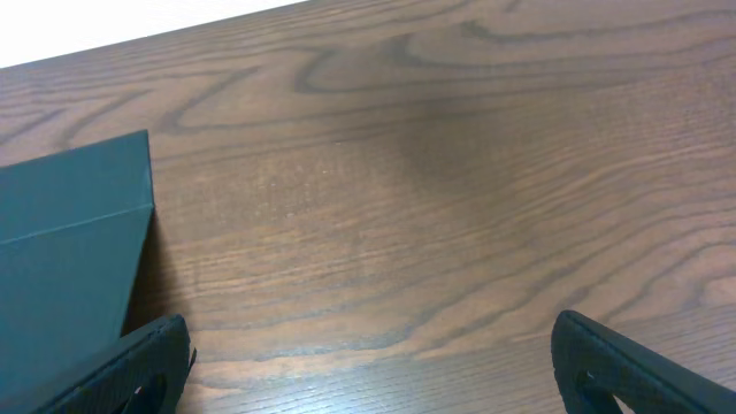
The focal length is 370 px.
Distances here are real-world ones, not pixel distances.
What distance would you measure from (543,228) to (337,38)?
0.258 m

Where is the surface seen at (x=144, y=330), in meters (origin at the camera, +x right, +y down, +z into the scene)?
(-0.048, 0.027, 0.080)

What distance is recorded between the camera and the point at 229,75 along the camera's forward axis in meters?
0.363

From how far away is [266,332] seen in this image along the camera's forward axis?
0.303 meters

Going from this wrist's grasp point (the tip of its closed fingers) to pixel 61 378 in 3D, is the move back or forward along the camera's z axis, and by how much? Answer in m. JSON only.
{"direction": "back", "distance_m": 0.033}

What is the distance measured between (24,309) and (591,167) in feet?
1.537

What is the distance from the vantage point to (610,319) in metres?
0.285

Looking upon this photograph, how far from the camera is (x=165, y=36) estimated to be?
15.00 inches

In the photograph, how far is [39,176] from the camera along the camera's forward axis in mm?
352

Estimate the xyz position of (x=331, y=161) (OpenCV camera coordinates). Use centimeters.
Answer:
(-2.9, -3.9, 33.4)

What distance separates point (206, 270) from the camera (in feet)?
1.048

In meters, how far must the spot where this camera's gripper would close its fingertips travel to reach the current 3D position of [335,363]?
0.220

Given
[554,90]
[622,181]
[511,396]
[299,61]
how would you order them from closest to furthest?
[511,396]
[622,181]
[554,90]
[299,61]

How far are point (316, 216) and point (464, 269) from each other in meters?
0.131

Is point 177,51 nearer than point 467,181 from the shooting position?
No

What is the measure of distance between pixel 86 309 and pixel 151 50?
0.259 m

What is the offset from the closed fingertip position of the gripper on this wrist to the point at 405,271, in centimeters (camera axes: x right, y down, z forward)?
(3.4, 2.0, 21.1)

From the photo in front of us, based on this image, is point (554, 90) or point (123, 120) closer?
point (554, 90)

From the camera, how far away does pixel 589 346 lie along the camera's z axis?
0.080 meters

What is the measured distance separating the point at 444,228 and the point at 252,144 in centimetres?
18.9

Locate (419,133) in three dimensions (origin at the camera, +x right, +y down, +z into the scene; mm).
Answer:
(49, -63, 333)

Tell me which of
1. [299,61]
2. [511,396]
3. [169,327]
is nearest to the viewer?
[169,327]

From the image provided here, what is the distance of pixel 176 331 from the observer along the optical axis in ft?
0.295

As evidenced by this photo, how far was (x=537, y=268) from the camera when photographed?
298 mm

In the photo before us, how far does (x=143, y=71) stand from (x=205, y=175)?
5.35 inches

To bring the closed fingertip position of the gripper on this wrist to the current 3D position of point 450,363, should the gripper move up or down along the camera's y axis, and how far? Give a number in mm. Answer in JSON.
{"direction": "down", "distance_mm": 88}

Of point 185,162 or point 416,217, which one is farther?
point 185,162
